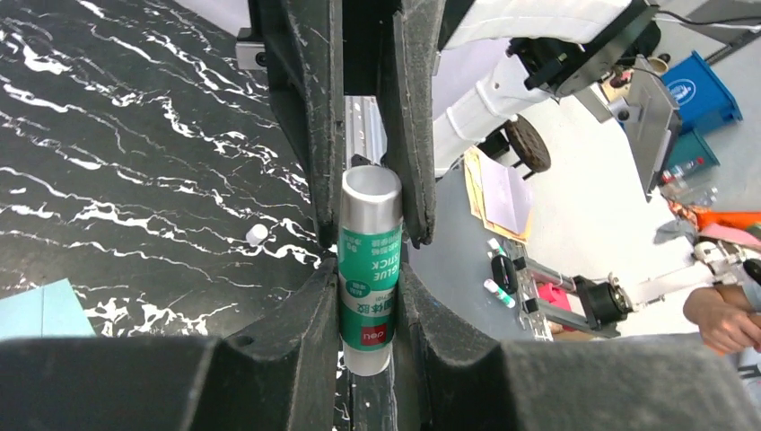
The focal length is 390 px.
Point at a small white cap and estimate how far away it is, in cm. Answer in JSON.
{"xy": [258, 234], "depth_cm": 48.7}
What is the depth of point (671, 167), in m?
2.266
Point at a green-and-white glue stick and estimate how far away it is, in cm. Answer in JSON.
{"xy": [370, 260], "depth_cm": 11.1}
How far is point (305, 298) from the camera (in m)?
0.102
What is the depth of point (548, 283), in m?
1.005
